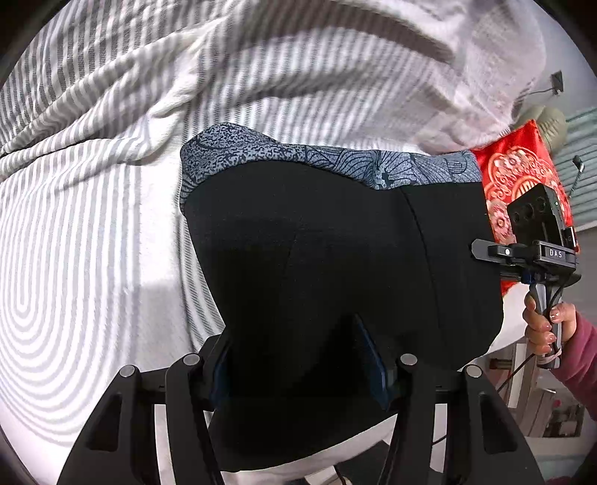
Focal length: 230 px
| shallower of the spot at x=330, y=408 and the spot at x=480, y=334 | the spot at x=330, y=408 |
| straight-line distance the pants near x=336, y=261 to the spot at x=230, y=175 | 8 cm |
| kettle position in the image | not in frame |
